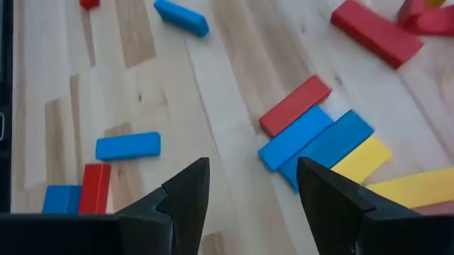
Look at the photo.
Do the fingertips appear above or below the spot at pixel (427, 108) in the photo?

Below

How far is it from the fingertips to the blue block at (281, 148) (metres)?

0.120 metres

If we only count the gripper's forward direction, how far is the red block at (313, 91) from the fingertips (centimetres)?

13.4 centimetres

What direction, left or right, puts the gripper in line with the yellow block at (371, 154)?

Right

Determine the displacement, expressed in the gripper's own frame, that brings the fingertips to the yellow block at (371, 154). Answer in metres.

Right: 0.115 metres, down: 0.037 metres, forward: 0.088 metres

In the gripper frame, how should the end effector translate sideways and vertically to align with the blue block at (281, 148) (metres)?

Right: 0.038 metres, down: 0.040 metres

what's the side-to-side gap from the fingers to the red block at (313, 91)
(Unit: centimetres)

Right: 7.2 centimetres

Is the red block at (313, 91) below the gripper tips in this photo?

No

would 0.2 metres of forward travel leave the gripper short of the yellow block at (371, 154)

No

